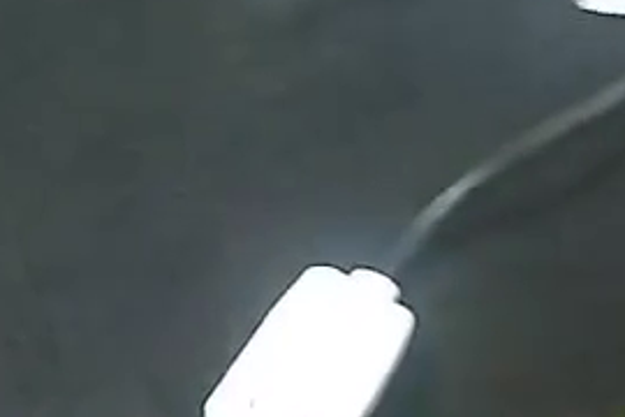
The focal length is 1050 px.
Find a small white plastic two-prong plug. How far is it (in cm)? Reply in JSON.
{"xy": [292, 401], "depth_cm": 23.3}
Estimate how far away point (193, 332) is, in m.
0.26
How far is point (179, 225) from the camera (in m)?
0.28
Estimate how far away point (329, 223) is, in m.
0.28
